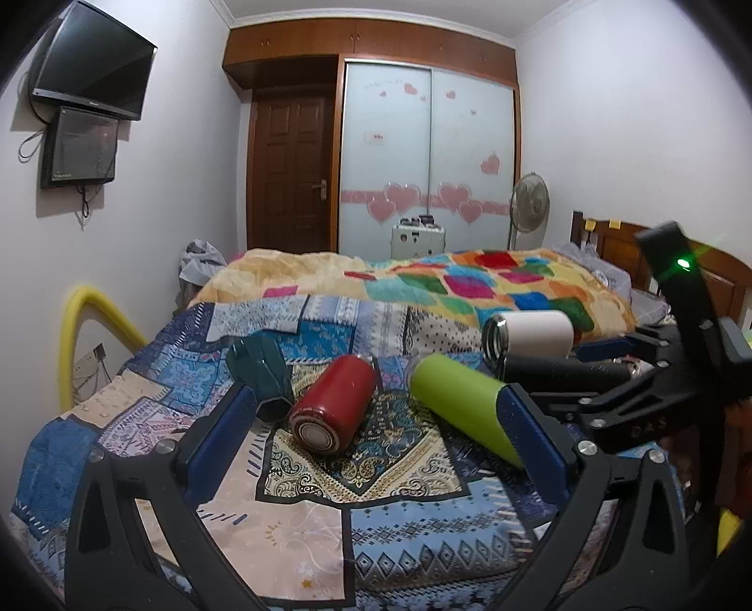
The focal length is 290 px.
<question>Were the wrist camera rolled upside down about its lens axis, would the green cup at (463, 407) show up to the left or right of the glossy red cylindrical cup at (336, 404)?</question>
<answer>Left.</answer>
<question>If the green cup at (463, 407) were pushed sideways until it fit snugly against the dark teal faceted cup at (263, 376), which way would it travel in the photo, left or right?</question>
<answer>Left.</answer>
